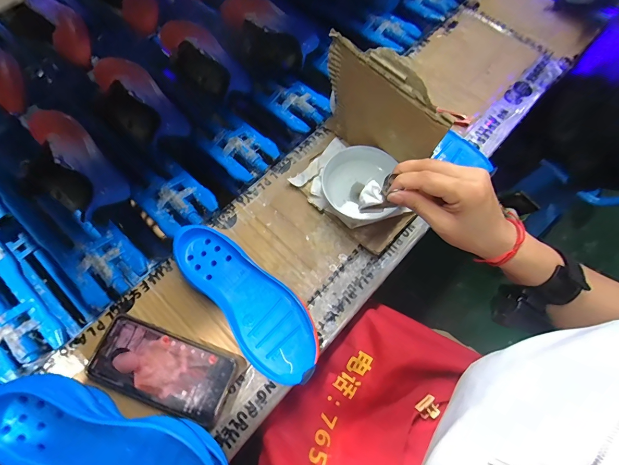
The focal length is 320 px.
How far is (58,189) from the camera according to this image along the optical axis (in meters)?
0.450

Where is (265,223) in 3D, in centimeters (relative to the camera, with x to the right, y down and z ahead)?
(-6.3, -1.3, 46.1)

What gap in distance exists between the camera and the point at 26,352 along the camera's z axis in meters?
0.428

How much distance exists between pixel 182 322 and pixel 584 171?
0.866 m

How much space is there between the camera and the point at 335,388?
458 mm

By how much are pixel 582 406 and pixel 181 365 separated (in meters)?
0.376

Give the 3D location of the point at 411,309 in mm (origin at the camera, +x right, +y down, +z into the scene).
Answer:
(200, 150, 622)

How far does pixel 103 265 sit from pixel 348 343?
1.218 ft

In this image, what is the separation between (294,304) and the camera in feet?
1.299

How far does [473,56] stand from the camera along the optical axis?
0.615 meters

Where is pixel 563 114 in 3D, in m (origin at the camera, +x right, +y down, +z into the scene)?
(0.483, -0.224, 0.605)

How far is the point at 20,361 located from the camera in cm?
42.0

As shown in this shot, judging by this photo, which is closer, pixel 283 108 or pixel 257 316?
pixel 257 316

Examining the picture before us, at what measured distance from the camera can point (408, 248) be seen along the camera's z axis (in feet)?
1.489

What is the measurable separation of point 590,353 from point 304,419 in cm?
34.7

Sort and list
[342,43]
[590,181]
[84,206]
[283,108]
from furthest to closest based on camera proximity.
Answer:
[590,181] → [283,108] → [84,206] → [342,43]

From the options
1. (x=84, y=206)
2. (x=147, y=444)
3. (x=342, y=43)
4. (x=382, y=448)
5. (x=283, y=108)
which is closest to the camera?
(x=147, y=444)

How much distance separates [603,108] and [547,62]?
5.25 inches

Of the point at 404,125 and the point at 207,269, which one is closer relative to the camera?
the point at 404,125

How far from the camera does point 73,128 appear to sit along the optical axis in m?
0.500

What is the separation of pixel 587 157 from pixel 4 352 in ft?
3.540

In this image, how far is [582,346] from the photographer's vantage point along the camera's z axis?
0.235 m

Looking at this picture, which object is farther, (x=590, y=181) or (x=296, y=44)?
(x=590, y=181)
